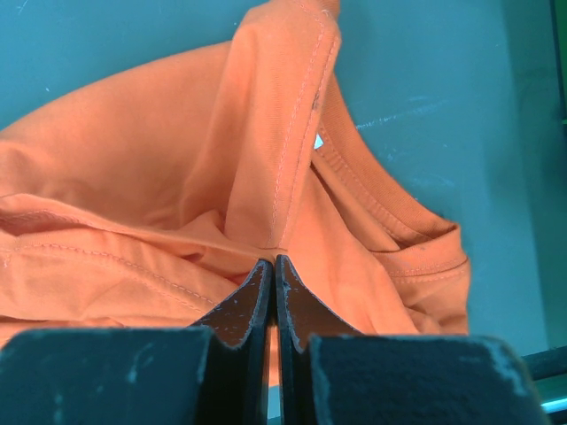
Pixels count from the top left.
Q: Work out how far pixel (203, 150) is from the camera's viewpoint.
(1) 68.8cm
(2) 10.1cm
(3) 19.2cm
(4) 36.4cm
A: 3
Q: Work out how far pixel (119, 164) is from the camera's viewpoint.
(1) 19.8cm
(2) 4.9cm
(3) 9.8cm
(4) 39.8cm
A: 1
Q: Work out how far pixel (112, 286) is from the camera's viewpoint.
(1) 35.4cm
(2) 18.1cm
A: 2
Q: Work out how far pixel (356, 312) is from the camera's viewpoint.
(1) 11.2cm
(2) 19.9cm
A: 2
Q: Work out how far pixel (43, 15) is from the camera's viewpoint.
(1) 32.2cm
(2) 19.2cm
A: 2
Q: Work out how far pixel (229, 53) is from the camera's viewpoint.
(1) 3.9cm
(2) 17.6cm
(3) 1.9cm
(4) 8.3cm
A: 2
